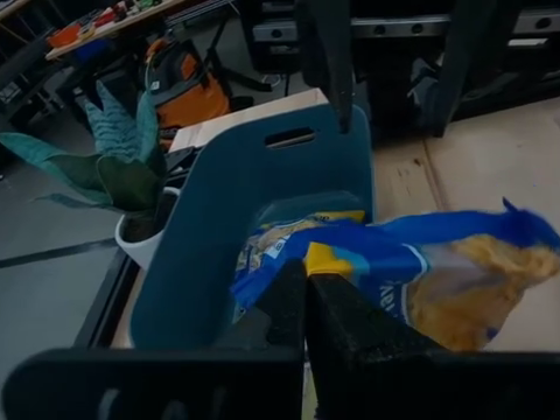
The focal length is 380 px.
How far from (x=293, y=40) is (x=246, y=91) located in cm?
248.3

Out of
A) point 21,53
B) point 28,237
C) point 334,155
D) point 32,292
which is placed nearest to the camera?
point 334,155

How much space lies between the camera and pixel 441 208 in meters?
0.402

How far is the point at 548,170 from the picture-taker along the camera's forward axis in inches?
15.19

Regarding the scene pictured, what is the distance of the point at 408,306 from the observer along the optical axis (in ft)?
0.397

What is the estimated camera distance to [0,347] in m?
1.798

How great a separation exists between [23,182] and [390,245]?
11.939 ft

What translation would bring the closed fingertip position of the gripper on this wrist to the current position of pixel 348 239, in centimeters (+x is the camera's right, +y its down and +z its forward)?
(1.4, -1.0, 1.5)

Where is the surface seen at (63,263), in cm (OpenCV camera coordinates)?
(-122.2, 30.0, 209.8)

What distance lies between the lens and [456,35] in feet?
0.545

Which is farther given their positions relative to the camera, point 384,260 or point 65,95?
point 65,95

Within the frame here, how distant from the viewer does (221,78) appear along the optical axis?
2.282 metres

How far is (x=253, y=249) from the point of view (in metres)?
0.358

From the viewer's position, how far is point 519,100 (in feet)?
1.510

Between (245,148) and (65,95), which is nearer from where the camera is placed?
(245,148)

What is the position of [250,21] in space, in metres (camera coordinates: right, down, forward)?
(-0.019, -0.118, 0.237)

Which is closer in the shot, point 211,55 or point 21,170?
point 211,55

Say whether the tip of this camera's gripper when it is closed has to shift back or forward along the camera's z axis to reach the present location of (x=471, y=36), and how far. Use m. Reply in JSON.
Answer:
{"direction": "forward", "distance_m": 0.055}

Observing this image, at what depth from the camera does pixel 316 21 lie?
177 mm

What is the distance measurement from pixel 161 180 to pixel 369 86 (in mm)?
282

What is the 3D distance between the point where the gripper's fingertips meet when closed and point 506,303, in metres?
0.073

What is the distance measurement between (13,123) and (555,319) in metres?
4.058

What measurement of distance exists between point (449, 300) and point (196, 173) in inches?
12.51

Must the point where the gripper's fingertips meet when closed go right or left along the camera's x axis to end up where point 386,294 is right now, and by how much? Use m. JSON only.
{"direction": "right", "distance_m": 0.024}

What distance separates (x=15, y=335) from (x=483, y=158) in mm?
2178

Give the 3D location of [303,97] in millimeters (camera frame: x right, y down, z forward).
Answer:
(40, -189, 639)

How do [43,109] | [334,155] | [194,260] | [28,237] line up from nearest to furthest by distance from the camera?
[194,260] → [334,155] → [28,237] → [43,109]
